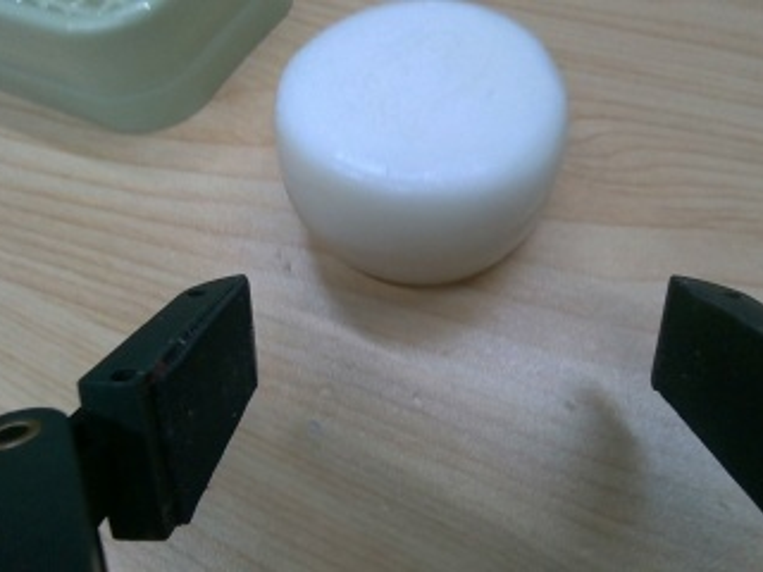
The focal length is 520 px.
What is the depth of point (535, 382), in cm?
11.5
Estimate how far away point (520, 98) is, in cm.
10.6
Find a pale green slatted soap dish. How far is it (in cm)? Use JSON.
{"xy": [110, 46], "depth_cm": 13.2}
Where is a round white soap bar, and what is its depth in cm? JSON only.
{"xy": [420, 134], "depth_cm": 10.1}
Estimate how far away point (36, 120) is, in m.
0.158
